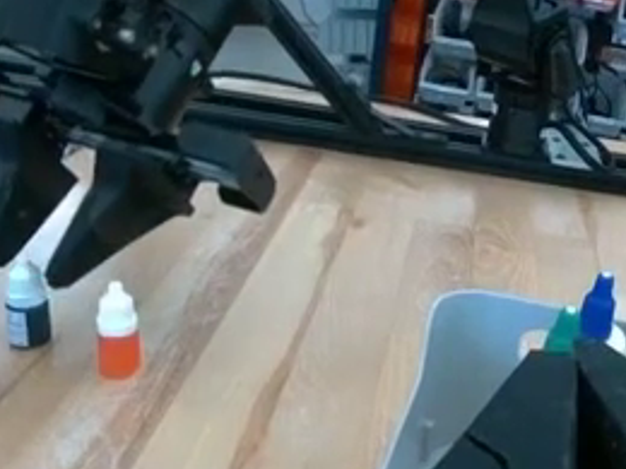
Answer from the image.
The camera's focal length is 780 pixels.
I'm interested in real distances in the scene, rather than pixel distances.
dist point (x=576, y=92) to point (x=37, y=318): 500 mm
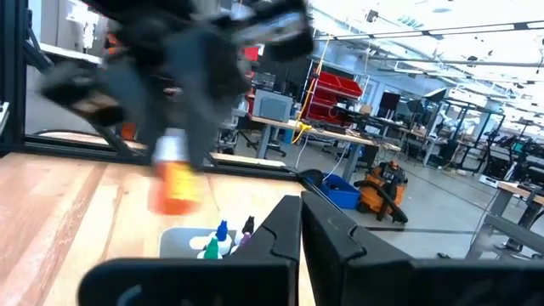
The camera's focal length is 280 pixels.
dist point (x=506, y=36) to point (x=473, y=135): 1687 mm
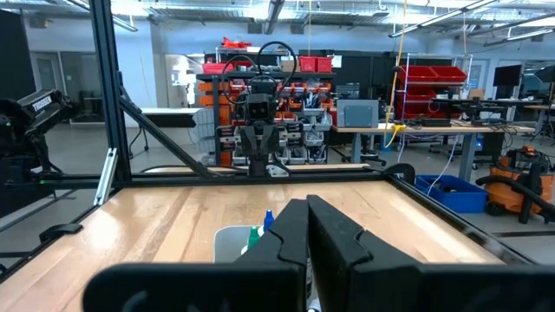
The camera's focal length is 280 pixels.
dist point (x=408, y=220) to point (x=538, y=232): 2325 mm
